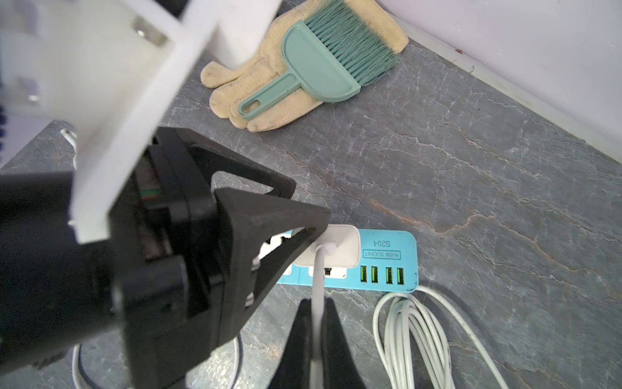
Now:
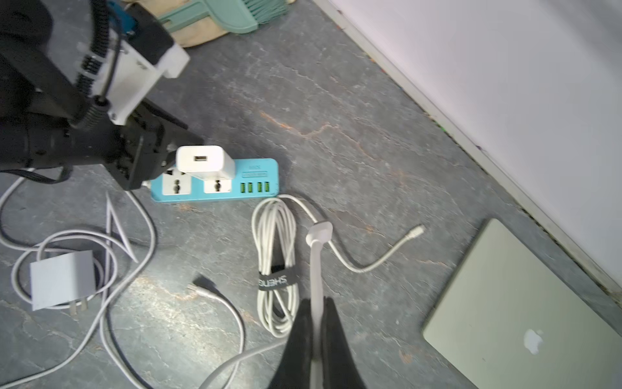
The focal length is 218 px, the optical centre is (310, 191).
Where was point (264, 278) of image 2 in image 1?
out of view
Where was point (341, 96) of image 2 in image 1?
[492, 168]
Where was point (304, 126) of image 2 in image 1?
[439, 219]
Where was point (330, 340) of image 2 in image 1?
on the gripper
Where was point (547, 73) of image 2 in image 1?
out of view
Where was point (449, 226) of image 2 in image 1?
out of view
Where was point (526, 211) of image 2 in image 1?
out of view
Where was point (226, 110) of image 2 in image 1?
[324, 203]
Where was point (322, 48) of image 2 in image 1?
[450, 103]
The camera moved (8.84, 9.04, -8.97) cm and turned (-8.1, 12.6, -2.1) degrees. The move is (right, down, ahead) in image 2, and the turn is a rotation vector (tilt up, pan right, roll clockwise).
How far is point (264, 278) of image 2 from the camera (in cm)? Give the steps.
Match in image 1: out of view, so can't triangulate
Estimated depth ≈ 28.1 cm
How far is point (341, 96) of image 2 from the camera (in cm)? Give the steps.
Match in image 1: (492, 168)
Lens distortion: small, but non-square pixels can throw off triangulation
Estimated depth ≈ 35.1 cm
